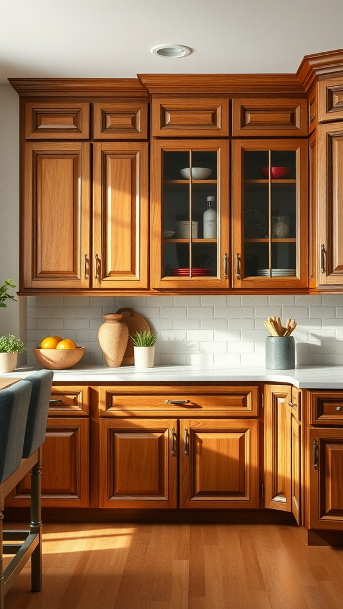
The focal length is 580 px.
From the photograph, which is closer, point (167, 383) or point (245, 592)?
point (245, 592)

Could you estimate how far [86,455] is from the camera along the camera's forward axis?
3416 millimetres

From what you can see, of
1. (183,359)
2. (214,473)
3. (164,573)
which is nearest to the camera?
(164,573)

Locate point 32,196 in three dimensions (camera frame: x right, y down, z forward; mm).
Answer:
(-882, -685, 3705)

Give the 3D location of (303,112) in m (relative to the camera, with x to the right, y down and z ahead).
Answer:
(0.82, -1.20, 3.63)

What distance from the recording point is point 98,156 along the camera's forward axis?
370cm

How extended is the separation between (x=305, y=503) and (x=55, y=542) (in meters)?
1.38

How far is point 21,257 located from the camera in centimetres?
372

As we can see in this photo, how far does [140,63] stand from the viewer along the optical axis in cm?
341

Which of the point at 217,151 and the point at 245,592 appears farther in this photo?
the point at 217,151

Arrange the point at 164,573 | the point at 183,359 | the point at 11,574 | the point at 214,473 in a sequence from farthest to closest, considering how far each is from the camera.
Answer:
the point at 183,359 → the point at 214,473 → the point at 164,573 → the point at 11,574

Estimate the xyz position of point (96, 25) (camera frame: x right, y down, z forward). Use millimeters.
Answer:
(-375, -1400, 2932)

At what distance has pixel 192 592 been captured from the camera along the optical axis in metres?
2.66

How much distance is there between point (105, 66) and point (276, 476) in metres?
2.60

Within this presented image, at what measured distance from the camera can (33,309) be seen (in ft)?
13.3

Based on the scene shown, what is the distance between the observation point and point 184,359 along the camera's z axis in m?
4.04

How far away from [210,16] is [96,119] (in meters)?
1.12

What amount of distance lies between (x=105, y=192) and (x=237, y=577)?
2.33 m

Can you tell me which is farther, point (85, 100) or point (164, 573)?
point (85, 100)

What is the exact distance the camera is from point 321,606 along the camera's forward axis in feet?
8.24

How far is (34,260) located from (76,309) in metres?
0.51

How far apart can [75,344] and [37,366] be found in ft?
1.08

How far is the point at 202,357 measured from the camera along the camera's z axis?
4.02 metres
